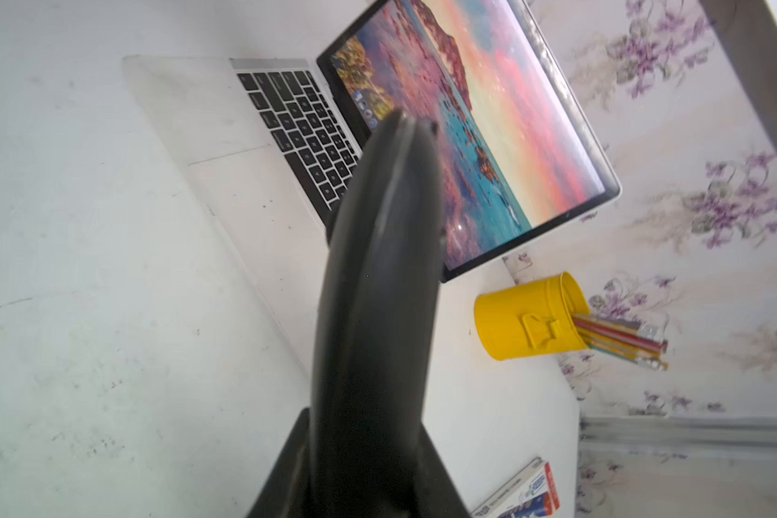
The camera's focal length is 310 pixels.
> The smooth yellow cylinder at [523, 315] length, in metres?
0.147 m.
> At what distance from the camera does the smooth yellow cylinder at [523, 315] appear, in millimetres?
383 mm.
